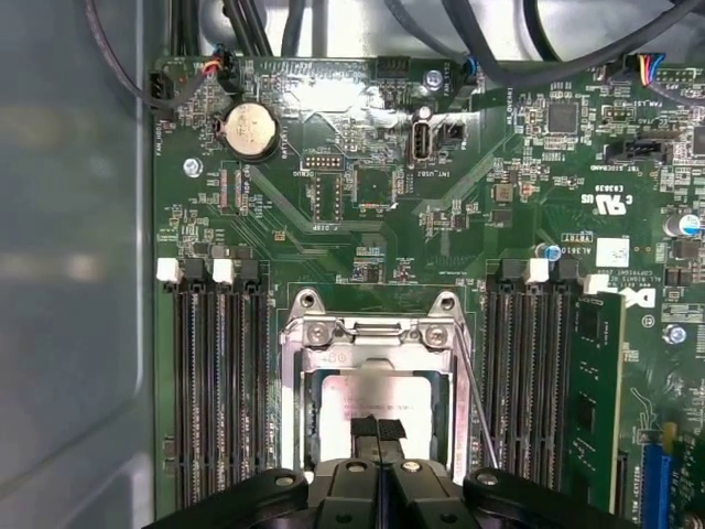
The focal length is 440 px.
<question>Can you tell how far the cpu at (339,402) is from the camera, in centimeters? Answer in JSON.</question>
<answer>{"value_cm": 17.2}</answer>
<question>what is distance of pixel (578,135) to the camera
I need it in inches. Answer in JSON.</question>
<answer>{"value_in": 6.9}</answer>
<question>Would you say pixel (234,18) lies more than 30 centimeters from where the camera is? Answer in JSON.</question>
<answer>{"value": false}</answer>
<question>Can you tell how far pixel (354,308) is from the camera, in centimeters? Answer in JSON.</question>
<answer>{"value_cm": 17.8}</answer>
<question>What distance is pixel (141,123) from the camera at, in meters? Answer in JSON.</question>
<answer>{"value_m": 0.170}</answer>
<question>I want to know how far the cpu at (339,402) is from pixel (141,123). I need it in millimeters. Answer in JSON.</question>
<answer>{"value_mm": 135}</answer>
